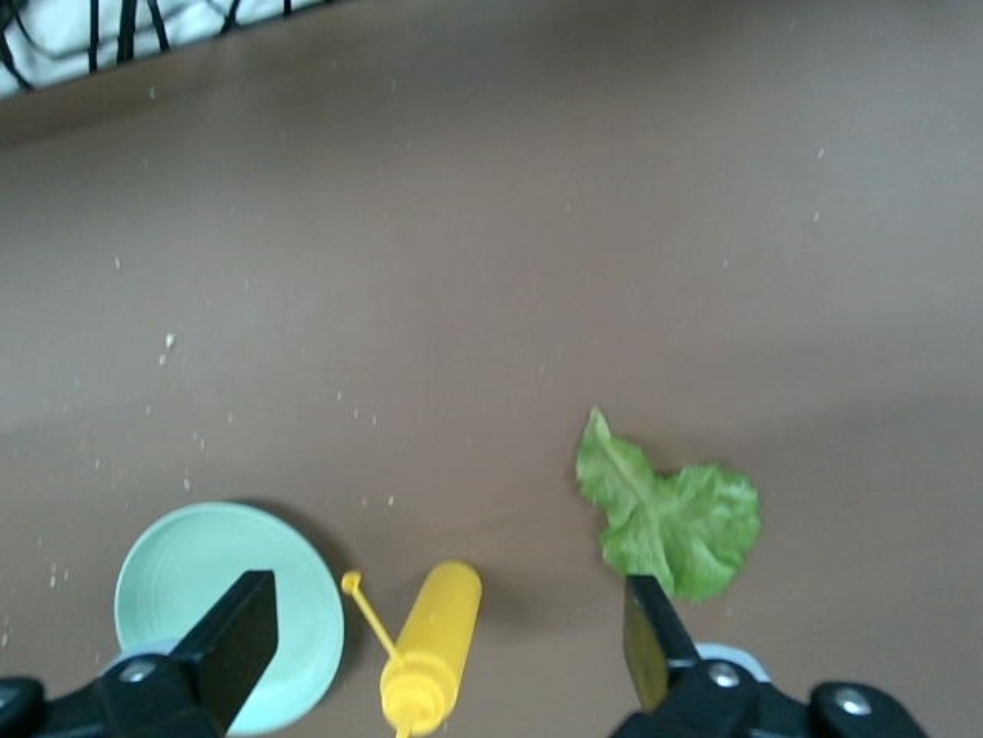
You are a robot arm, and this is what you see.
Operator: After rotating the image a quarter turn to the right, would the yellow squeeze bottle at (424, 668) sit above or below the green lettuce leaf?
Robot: above
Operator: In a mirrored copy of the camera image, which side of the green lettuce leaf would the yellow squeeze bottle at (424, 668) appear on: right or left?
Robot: right
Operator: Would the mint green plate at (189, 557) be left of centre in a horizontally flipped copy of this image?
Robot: no
